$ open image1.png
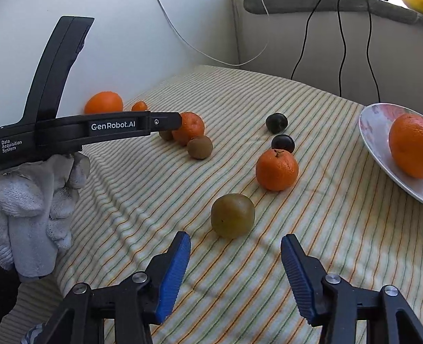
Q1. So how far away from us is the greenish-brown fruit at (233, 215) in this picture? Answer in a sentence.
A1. The greenish-brown fruit at (233, 215) lies at roughly 5.5 inches from the camera.

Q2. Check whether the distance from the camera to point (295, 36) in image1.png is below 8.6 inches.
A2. No

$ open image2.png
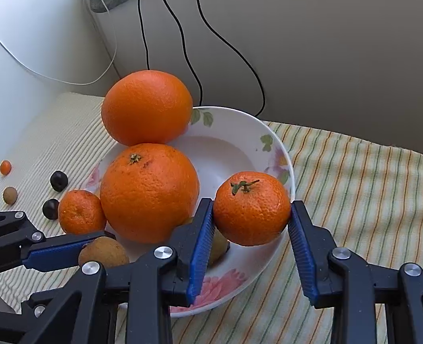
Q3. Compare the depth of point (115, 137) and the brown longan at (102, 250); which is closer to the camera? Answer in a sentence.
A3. Comparing point (115, 137) with the brown longan at (102, 250), the nearer to the camera is the brown longan at (102, 250).

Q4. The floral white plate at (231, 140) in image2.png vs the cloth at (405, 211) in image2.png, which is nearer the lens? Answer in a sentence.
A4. Of the floral white plate at (231, 140) in image2.png and the cloth at (405, 211) in image2.png, the lower depth value goes to the cloth.

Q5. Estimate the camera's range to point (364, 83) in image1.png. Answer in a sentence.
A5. The camera is separated from point (364, 83) in image1.png by 13.3 inches.

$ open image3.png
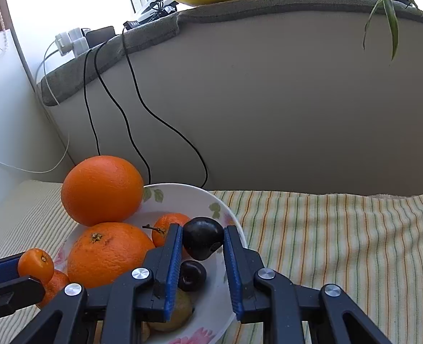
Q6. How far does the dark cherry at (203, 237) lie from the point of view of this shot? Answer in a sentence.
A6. Seen from the camera, the dark cherry at (203, 237) lies at a depth of 4.5 inches.

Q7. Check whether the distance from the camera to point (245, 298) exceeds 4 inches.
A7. No

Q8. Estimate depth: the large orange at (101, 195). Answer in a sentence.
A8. The large orange at (101, 195) sits 6.2 inches from the camera.

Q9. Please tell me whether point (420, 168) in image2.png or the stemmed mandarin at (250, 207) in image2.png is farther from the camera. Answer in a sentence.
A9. Depth comparison of point (420, 168) in image2.png and the stemmed mandarin at (250, 207) in image2.png: the farther is point (420, 168) in image2.png.

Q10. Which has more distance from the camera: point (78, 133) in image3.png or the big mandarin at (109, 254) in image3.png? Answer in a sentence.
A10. Between the big mandarin at (109, 254) in image3.png and point (78, 133) in image3.png, the greater distance from the camera belongs to point (78, 133) in image3.png.

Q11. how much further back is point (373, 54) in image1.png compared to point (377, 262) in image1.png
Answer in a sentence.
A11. The distance from the camera to point (373, 54) in image1.png exceeds that to point (377, 262) in image1.png by 6.7 inches.

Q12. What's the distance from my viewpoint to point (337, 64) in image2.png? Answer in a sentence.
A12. The distance from the camera to point (337, 64) in image2.png is 10.9 inches.

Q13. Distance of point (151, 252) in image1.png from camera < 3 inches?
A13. No

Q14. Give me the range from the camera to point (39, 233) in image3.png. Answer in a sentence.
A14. The distance from the camera to point (39, 233) in image3.png comes out to 9.5 inches.

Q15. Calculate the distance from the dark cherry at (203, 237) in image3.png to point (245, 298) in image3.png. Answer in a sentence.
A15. The Euclidean distance from the dark cherry at (203, 237) in image3.png to point (245, 298) in image3.png measures 1.9 inches.

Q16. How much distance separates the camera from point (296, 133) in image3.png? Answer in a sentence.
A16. Seen from the camera, point (296, 133) in image3.png lies at a depth of 12.8 inches.

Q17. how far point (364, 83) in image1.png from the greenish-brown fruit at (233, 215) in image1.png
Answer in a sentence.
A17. In the real scene, point (364, 83) in image1.png and the greenish-brown fruit at (233, 215) in image1.png are separated by 17.1 inches, point to point.

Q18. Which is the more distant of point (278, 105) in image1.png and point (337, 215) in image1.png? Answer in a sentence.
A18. In terms of distance to the camera, between point (278, 105) in image1.png and point (337, 215) in image1.png the larger belongs to point (278, 105) in image1.png.

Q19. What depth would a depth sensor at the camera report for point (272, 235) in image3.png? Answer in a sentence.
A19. Point (272, 235) in image3.png is at a depth of 7.0 inches.

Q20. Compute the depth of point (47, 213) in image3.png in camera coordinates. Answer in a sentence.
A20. Measured from the camera, point (47, 213) in image3.png is 10.7 inches away.

